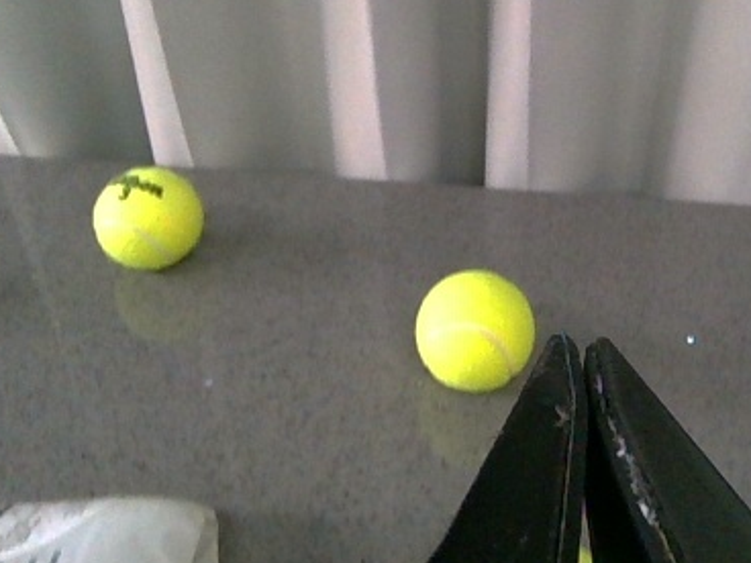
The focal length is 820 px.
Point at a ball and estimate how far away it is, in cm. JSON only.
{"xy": [476, 331], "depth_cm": 44.0}
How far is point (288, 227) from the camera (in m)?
0.611
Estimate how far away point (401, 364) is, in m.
0.490
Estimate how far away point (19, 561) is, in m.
0.297
